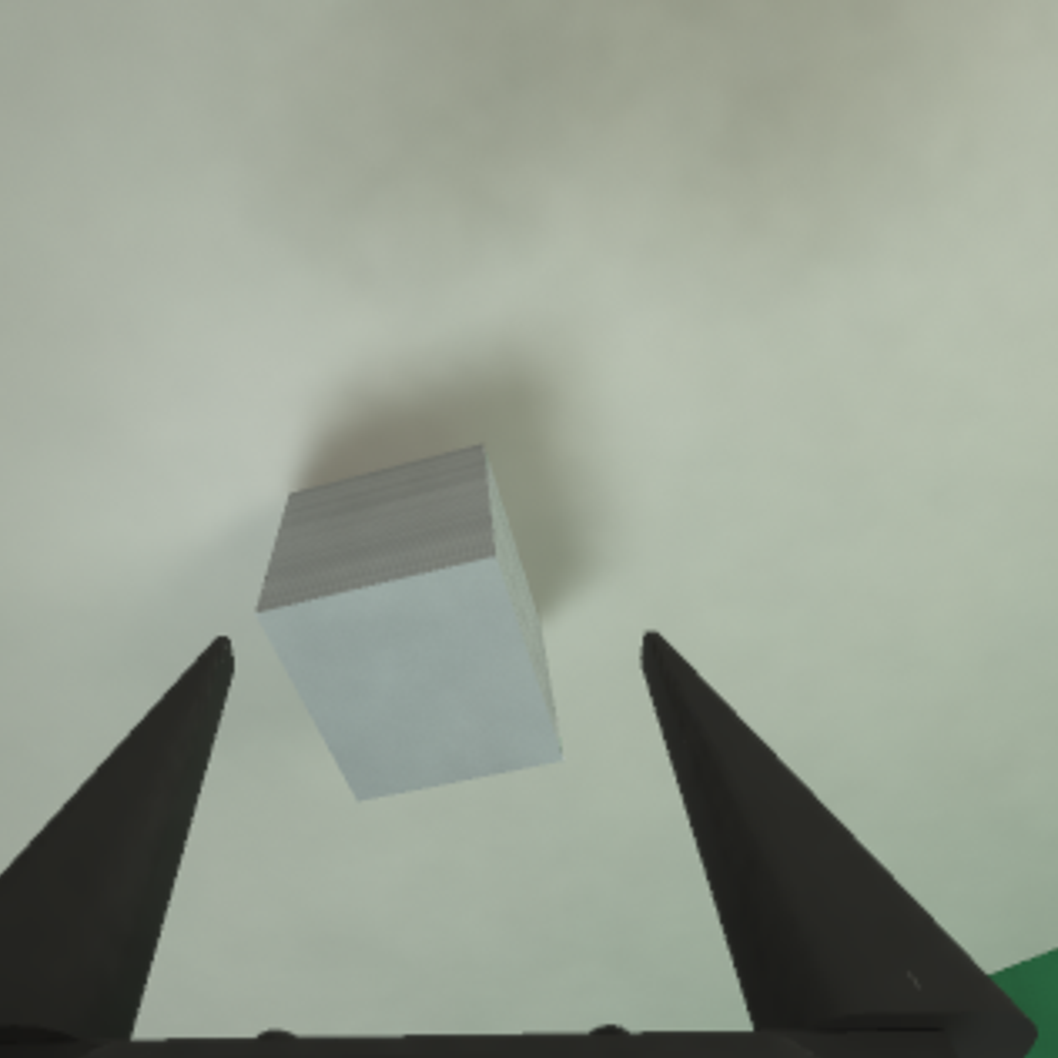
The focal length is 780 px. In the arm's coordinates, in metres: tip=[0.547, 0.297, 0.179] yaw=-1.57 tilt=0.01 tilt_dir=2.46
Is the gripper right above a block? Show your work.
Block: at (410, 627)
Spot straight below the gripper: (435, 435)
Error right in the picture ~ -0.007 m
Error up in the picture ~ -0.025 m
Picture right, in the arm's axes = (cos(yaw), sin(yaw)) = (cos(-1.57), sin(-1.57)) = (0.001, -1.000)
Picture up, in the arm's axes = (-sin(yaw), cos(yaw)) = (1.000, 0.001)
Move = error right * picture right + error up * picture up = -0.007 * (0.001, -1.000) + (-0.025) * (1.000, 0.001) = (-0.025, 0.007) m
Target = tip + move = (0.547, 0.297) + (-0.025, 0.007) = (0.522, 0.304) m
Length of the move = sqrt((-0.025)**2 + 0.007**2) = 0.026 m
Lined up (within 0.02 m)? 0.026 >= 0.02, so no
